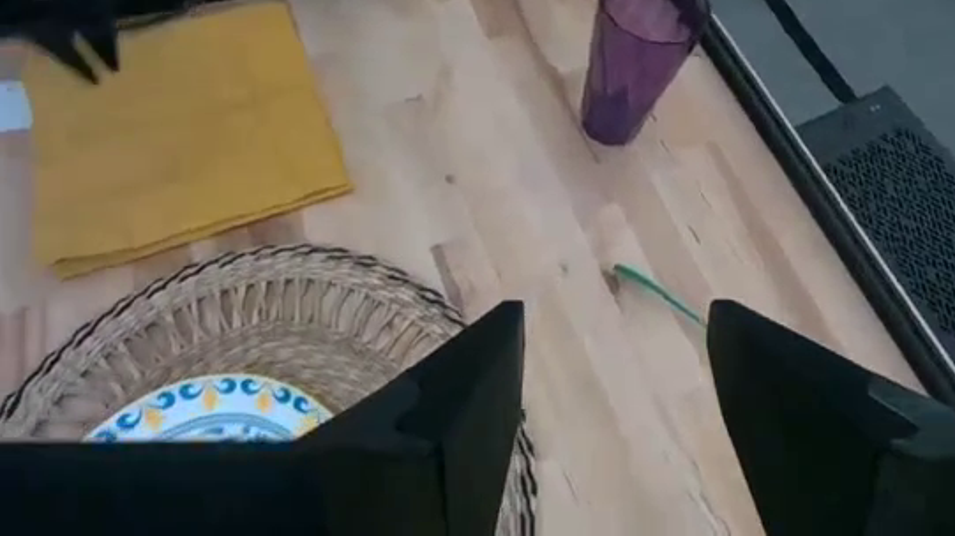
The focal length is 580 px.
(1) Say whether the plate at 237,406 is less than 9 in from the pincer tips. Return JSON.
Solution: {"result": false}
